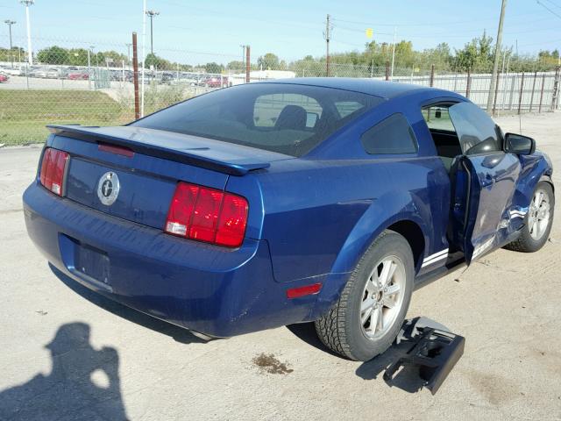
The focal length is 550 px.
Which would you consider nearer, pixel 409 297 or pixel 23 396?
pixel 23 396

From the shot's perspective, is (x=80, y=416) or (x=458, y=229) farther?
(x=458, y=229)

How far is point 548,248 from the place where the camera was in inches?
207

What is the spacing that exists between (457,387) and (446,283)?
1.53 meters

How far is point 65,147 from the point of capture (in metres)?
2.94

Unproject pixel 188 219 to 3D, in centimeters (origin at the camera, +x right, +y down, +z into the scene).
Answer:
(-40, 4, 235)

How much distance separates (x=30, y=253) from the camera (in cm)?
441

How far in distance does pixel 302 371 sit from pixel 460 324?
3.99ft

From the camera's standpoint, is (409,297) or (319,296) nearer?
(319,296)

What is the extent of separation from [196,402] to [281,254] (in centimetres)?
82

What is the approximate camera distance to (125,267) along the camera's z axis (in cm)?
246

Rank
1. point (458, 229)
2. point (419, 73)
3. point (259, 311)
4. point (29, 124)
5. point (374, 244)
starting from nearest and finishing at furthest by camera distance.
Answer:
1. point (259, 311)
2. point (374, 244)
3. point (458, 229)
4. point (29, 124)
5. point (419, 73)

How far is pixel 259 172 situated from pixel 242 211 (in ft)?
0.65

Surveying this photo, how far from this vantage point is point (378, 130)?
121 inches

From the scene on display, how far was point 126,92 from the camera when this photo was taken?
14.8m

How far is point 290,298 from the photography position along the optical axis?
97.3 inches

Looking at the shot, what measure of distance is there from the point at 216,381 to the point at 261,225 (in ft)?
3.13

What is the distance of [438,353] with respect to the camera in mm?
2896

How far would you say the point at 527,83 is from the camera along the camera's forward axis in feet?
118

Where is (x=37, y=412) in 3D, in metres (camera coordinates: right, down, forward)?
(-1.06, 0.88, 2.39)

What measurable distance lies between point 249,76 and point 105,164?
405 inches

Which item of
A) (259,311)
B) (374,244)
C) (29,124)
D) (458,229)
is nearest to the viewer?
(259,311)

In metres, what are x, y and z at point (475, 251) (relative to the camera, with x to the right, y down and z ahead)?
(1.29, 0.27, 3.65)
